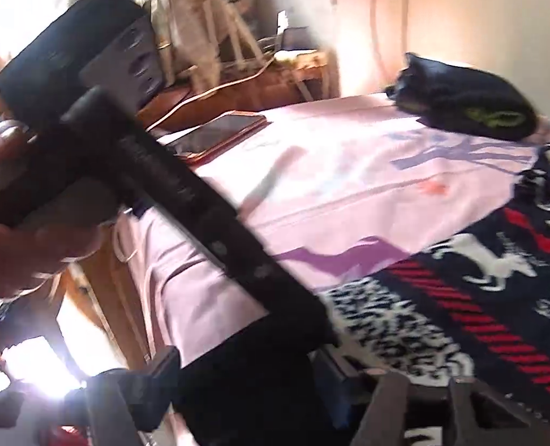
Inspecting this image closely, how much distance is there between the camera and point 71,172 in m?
0.15

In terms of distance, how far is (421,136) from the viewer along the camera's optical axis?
1.484 feet

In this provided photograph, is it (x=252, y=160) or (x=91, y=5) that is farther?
(x=252, y=160)

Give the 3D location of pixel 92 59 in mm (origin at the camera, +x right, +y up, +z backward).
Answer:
(-79, 75, -151)

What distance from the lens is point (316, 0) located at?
66.4 cm

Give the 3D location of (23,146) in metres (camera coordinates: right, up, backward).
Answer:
(-0.108, 0.036, -0.145)

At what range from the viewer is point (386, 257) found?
21.0cm

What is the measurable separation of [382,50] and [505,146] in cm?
35.7

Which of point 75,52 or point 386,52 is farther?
point 386,52

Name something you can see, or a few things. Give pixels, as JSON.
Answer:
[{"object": "red-cased tablet", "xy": [223, 128]}]

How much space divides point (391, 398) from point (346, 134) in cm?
42.4

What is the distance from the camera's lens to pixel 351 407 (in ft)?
0.28

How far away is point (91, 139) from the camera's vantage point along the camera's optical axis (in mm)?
110

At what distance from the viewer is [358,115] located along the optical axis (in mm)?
534

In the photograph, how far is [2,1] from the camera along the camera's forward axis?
119.0 cm

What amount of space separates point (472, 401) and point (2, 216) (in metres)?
0.18

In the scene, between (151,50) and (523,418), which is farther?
(151,50)

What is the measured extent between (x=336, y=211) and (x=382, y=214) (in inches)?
1.48
